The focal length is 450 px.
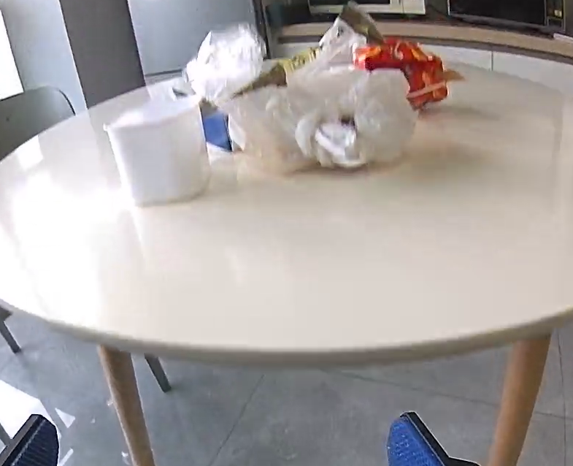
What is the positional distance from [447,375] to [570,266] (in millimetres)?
939

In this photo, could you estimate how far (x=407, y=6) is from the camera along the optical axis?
1458mm

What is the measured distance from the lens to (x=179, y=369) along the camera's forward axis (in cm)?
112.8

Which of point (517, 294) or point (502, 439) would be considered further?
point (502, 439)

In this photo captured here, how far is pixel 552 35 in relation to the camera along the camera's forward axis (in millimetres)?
1273

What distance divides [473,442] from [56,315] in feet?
3.09

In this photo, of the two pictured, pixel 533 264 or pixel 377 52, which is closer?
pixel 533 264

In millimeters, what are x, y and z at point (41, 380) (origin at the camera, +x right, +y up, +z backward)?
(-702, -415, -1108)

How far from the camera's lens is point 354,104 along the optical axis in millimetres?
298

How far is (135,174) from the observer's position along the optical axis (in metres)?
0.28

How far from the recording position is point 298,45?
5.096 feet

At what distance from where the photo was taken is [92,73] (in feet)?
5.30

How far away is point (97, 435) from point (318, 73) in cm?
98.2

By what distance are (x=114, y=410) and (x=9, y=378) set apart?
16.59 inches

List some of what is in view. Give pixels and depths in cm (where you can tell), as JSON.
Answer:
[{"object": "white round table", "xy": [335, 274], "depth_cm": 20.5}, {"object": "orange snack packet", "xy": [404, 63]}, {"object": "crumpled white plastic bag", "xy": [335, 117], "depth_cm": 29.2}, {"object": "white square cup", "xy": [160, 150], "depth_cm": 27.3}]

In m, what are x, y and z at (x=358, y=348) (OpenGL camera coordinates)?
(0.028, -0.043, -0.165)

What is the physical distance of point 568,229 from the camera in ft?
0.74

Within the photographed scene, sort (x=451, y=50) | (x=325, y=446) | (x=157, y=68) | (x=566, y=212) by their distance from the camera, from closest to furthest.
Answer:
(x=566, y=212) < (x=325, y=446) < (x=451, y=50) < (x=157, y=68)
